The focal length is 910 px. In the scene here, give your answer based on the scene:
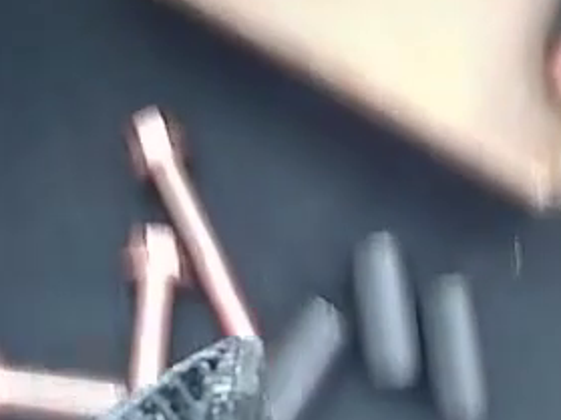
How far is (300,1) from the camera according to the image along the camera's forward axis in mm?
279

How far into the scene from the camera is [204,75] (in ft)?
0.93

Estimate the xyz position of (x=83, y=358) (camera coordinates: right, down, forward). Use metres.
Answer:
(-0.060, 0.045, 0.276)

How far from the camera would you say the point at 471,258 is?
26.7 centimetres

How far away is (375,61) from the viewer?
274 mm

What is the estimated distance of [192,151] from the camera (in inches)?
11.01

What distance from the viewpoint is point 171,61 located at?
0.28 metres

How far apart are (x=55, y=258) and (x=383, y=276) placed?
0.332ft

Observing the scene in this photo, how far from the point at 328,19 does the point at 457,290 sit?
0.296 feet

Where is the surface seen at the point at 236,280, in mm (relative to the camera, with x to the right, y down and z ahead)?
(-13, 21, 274)

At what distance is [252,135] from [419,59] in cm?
5.5

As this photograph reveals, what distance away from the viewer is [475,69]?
27.0cm

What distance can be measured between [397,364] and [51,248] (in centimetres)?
11.1

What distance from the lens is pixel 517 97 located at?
0.877 ft

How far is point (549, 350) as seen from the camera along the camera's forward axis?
262 mm

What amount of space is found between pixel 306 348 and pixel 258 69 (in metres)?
0.09

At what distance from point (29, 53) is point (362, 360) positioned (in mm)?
141

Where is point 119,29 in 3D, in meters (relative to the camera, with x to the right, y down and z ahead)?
(-0.050, -0.056, 0.286)
